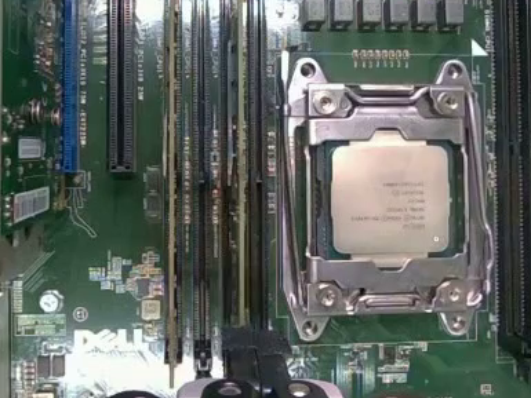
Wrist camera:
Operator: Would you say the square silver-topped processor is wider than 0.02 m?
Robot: yes
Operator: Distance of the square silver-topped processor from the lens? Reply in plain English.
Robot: Roughly 0.195 m from the viewpoint.
